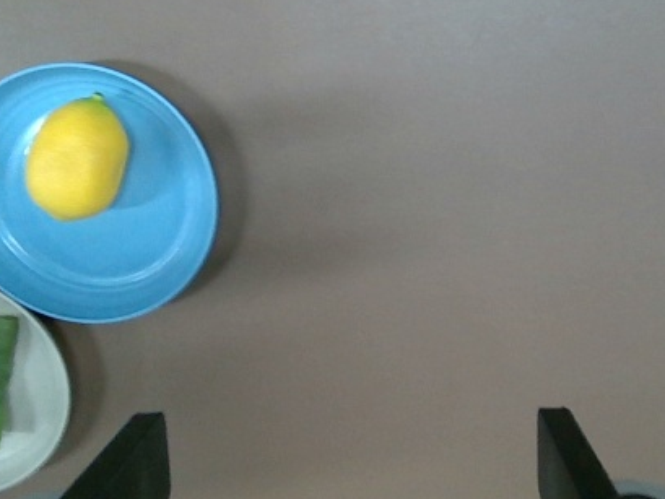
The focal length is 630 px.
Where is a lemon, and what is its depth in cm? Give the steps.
Position in the image: (78, 147)
Opposite edges: (52, 113), (101, 210)
Span in pixels = √((101 - 52)² + (210 - 113)²) = 109 px
Physical span ≈ 7.2 cm
Depth = focal length × physical span / span in pixels = 630 × 7.2 / 109 = 41.6 cm
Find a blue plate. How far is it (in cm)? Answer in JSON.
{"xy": [111, 267], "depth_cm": 47.9}
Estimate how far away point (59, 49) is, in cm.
45.7
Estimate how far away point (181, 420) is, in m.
0.519
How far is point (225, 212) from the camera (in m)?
0.484
